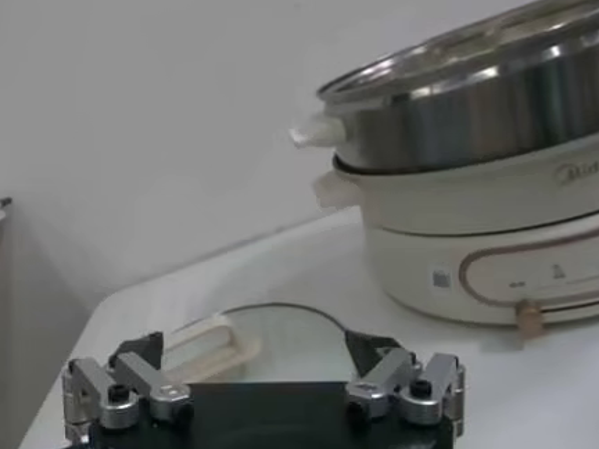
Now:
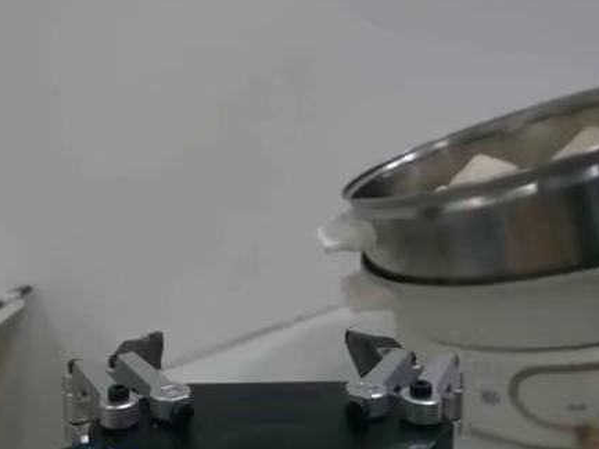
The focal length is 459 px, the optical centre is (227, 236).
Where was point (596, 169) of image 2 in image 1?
[556, 50]
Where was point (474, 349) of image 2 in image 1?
[432, 237]
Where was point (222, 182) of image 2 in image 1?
[202, 91]
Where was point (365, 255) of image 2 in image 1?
[337, 156]
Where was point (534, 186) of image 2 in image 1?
[497, 69]
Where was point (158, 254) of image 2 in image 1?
[138, 165]
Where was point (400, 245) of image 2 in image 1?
[367, 138]
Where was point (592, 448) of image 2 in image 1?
[526, 321]
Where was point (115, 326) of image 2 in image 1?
[97, 237]
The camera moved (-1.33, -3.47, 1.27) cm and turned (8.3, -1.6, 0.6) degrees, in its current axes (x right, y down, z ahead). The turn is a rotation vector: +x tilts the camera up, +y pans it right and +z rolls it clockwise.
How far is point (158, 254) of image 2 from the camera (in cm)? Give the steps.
In image 1: (138, 165)
Lens distortion: small
Corrected for the turn = (138, 165) rotated by (-8.3, 1.6, -0.6) degrees = (152, 233)
Shift in y = 233 − 254 = -21 px
Pixels from centre = 233 − 236 = -3 px
Depth = (focal length × move down − pixels from centre × move ahead) ÷ shift = (459 × (-3.47) − (-3) × 1.27) ÷ (-21) = (-1592.73 − (-3.81)) ÷ (-21) = -1588.92 ÷ (-21) = 75.7 cm
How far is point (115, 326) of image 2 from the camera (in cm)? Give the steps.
In image 1: (97, 237)
Lens distortion: small
Corrected for the turn = (97, 237) rotated by (-8.3, 1.6, -0.6) degrees = (110, 305)
Shift in y = 305 − 326 = -21 px
Pixels from centre = 305 − 236 = 69 px
Depth = (focal length × move down − pixels from centre × move ahead) ÷ shift = (459 × (-3.47) − 69 × 1.27) ÷ (-21) = (-1592.73 − 87.63) ÷ (-21) = -1680.36 ÷ (-21) = 80.0 cm
